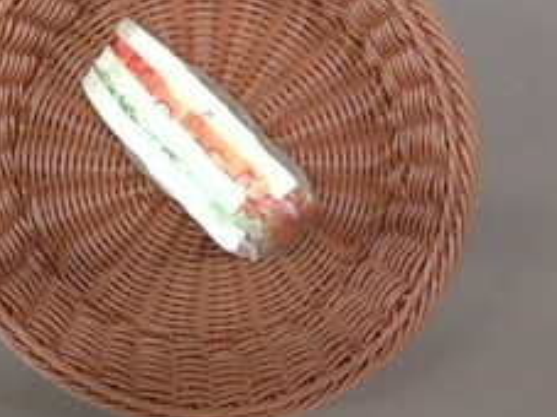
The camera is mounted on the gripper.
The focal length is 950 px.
### If the sandwich and the basket at pixel (18, 290) were each packed in a box cut exactly to size, which box would the basket at pixel (18, 290) go into, the bigger box or the smaller box?
The bigger box

### Sliding the camera sideways to get the basket at pixel (18, 290) out of the shot quickest, which way should it move, right or left?
Right

### Would the gripper need to open wider for the sandwich than for the basket at pixel (18, 290)?
No

### If this photo were printed on thin paper, held up to a light and viewed from the back, on which side would the basket at pixel (18, 290) be: right or left?
Right

